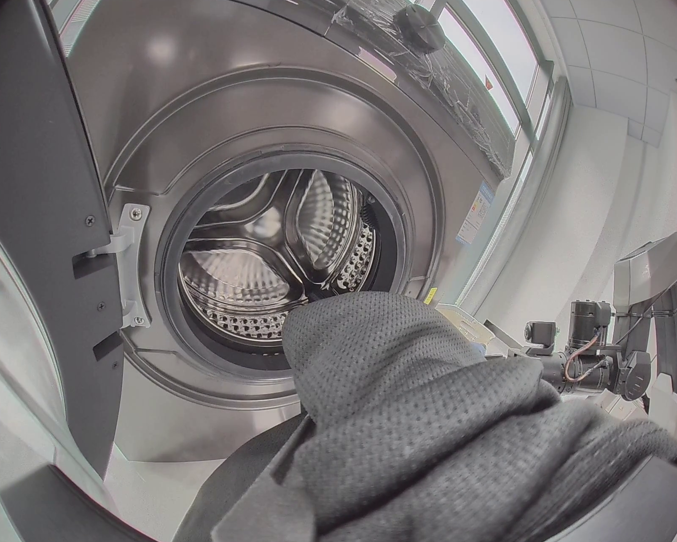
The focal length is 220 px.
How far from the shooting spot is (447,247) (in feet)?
1.14

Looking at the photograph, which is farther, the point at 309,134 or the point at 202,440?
the point at 202,440

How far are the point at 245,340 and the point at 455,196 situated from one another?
1.323 ft

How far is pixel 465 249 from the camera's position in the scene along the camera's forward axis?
0.37 m

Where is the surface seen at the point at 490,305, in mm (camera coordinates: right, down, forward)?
(1588, 339, 1973)

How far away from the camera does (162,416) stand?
23.7cm

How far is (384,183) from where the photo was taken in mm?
241

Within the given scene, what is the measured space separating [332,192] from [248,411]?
0.52m

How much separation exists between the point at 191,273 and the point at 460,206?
0.55 metres

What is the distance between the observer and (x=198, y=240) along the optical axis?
43.5 cm

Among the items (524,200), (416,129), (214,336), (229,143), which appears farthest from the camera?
(524,200)

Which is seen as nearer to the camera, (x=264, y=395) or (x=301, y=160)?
(x=301, y=160)

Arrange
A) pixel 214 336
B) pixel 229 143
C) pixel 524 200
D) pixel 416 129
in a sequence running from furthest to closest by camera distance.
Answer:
pixel 524 200 > pixel 214 336 > pixel 416 129 > pixel 229 143

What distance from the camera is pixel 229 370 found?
26.5 centimetres

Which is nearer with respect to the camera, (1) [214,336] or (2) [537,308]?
(1) [214,336]

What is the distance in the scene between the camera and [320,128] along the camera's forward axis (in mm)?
189

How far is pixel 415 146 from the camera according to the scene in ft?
0.77

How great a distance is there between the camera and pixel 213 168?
0.536 ft

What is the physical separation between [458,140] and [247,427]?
585 millimetres

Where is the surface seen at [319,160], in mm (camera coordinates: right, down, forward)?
(-18, -105, 196)

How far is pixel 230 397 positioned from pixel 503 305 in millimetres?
2472

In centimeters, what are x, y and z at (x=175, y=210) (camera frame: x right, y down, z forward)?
(-14.1, -5.5, 16.3)

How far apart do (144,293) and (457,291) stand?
216.7 centimetres
